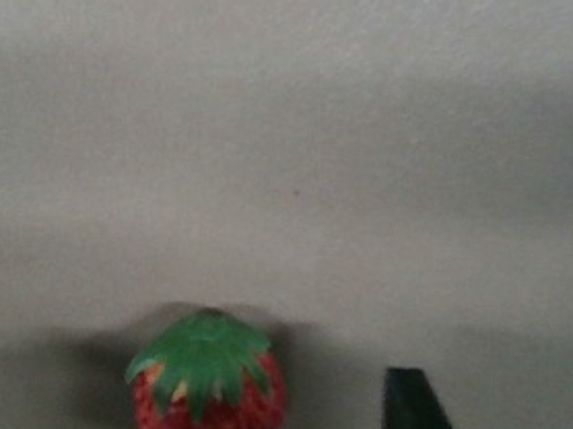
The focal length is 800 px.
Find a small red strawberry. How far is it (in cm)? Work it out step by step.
Pixel: (209, 386)
Edge pixels: (137, 416), (283, 381)
Span in pixels = sqrt((283 - 137)^2 + (416 - 381)^2) = 150 px
Real span ≈ 3.0 cm
Depth = focal length * real span / span in pixels = 800 * 3.0 / 150 = 16.0 cm
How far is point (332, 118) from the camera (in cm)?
16.9
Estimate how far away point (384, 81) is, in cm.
16.9
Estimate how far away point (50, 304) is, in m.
0.17
